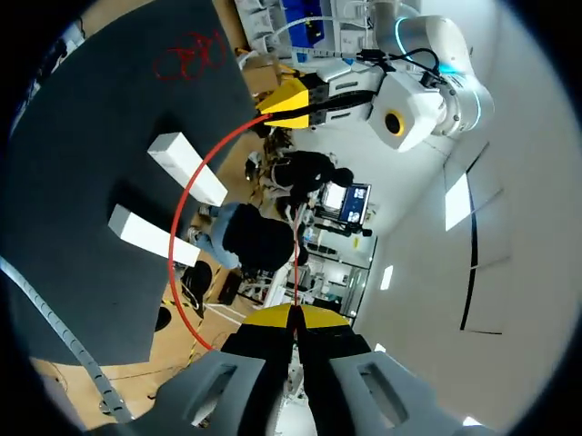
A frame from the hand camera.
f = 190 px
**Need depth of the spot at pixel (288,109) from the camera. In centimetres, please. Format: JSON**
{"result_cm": 16.1}

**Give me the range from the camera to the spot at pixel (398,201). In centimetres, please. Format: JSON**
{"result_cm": 381.3}

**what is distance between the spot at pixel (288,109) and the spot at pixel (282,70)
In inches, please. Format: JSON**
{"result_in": 73.2}

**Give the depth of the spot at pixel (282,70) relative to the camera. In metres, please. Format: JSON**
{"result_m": 1.422}

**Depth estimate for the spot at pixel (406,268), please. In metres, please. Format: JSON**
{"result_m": 3.203}

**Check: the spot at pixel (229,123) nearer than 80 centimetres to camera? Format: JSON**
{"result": true}

